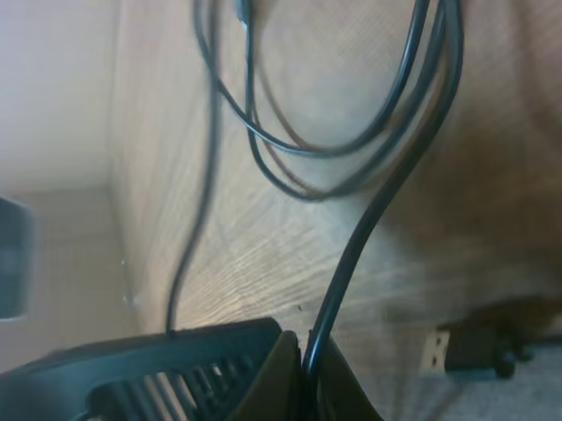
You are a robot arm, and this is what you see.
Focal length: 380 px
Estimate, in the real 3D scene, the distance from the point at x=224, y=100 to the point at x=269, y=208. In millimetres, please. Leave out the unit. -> 77
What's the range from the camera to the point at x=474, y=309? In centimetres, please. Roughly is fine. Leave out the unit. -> 10
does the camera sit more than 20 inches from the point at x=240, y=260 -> no
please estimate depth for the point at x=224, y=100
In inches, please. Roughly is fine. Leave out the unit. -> 9
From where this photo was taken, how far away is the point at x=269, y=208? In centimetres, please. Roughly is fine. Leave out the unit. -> 20
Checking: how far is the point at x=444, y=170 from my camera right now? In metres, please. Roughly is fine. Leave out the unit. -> 0.11
